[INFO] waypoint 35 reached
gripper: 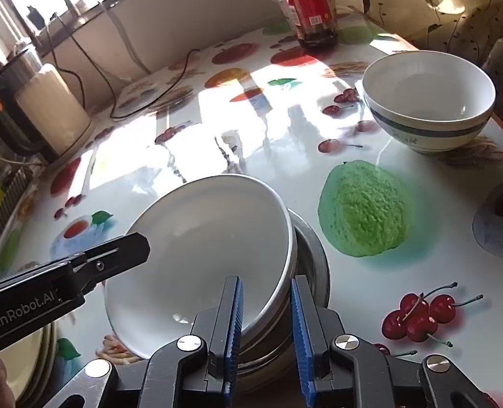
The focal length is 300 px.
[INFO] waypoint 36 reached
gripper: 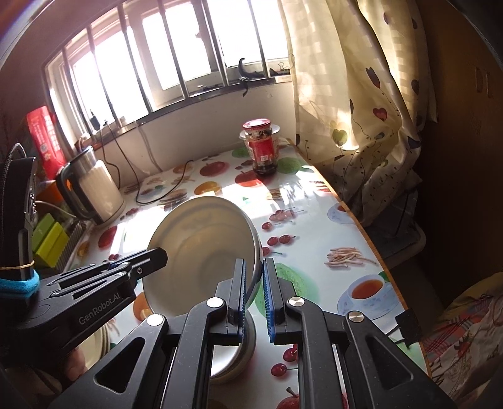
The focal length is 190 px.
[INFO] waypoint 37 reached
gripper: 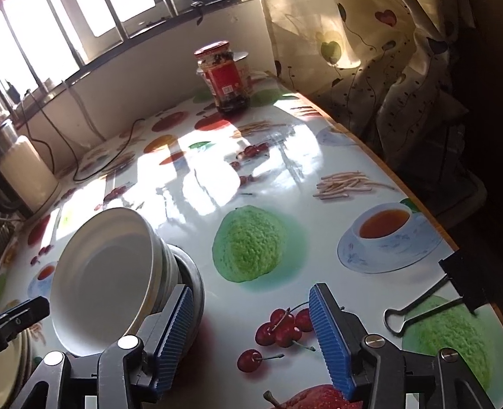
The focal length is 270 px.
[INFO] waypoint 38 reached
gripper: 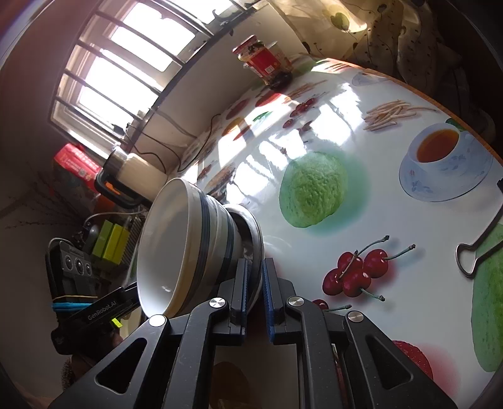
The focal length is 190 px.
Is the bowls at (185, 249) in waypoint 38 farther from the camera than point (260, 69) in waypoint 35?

No.

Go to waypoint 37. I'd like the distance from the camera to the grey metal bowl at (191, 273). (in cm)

19.1 cm.

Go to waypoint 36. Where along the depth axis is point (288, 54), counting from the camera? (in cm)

41.6 cm.

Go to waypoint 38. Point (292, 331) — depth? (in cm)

6.5 cm.

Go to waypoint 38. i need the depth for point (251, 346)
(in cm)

13.2 cm.

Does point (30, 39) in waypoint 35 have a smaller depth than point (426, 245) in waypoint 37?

No.

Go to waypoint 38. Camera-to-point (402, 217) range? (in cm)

10.0 cm.

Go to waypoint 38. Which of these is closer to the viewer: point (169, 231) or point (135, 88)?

Point (169, 231).

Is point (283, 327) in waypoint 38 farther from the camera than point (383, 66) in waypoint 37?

No.

